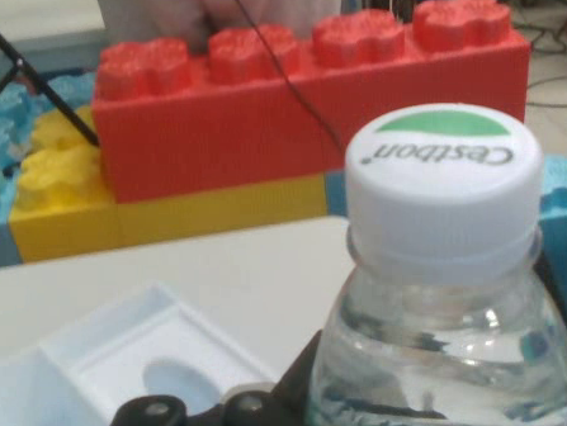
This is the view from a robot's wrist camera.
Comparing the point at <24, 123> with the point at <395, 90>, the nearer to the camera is the point at <395, 90>.
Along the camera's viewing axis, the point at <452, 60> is 1.057 metres out.
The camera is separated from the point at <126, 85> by 1.017 metres.
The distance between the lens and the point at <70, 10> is 1.589 metres.
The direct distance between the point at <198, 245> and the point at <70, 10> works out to 0.962 metres.
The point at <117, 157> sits 1.045 metres from the camera.
